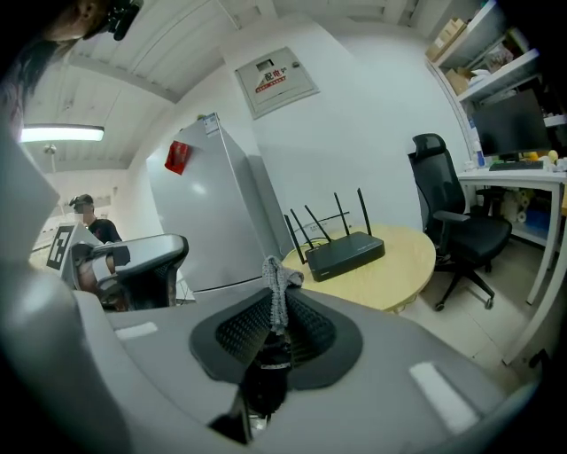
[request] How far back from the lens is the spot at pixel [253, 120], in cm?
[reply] 66.8 centimetres
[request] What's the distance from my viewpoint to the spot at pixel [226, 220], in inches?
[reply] 20.5 inches
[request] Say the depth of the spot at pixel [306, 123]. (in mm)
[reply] 615 millimetres
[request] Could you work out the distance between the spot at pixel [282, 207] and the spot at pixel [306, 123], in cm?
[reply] 48.7 centimetres
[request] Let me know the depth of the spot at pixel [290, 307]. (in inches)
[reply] 3.7 inches
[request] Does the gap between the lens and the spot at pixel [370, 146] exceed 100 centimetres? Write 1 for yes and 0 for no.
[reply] 0
